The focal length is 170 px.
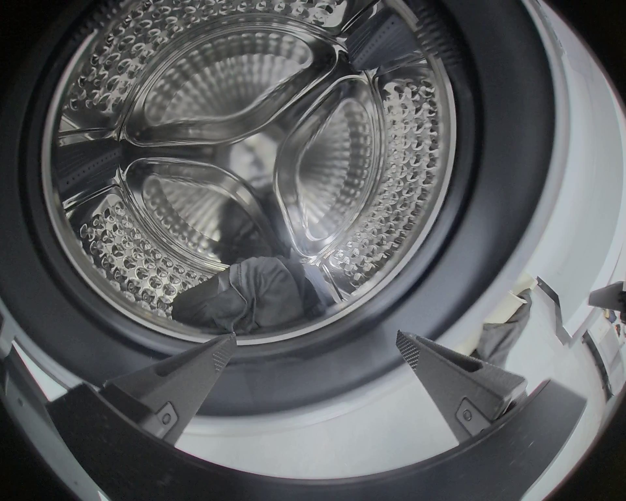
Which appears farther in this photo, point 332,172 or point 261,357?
point 332,172

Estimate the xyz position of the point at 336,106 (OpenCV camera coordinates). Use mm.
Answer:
(42, -253, 241)

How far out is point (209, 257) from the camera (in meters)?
0.327

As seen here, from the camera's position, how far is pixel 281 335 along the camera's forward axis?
0.162 metres

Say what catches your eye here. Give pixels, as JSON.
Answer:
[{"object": "drum", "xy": [196, 98]}]

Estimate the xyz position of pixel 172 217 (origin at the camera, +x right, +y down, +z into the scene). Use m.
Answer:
(-0.275, -0.063, 0.270)

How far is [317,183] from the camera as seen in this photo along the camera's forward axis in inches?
12.23

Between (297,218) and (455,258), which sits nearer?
(455,258)

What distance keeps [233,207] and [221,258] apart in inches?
4.74

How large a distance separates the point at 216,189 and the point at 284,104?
0.184 metres

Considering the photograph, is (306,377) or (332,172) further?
(332,172)

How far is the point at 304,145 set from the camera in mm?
260

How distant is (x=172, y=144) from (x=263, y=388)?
357mm

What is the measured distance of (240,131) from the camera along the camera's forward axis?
21.8 cm

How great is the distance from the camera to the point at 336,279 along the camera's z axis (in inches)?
13.19

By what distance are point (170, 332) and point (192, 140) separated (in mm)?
274

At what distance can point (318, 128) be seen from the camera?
0.255m

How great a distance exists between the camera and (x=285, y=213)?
0.319 m
